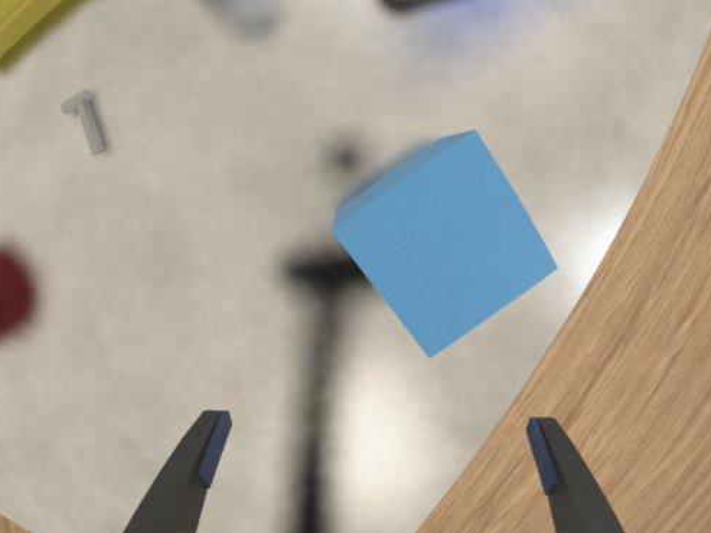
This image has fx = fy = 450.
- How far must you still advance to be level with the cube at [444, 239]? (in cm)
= 4.6
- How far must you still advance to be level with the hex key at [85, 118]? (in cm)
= 9.7
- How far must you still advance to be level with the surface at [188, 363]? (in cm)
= 8.0
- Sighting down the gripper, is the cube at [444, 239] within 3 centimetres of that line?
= Nope.
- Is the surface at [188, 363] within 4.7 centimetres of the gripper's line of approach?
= Nope.
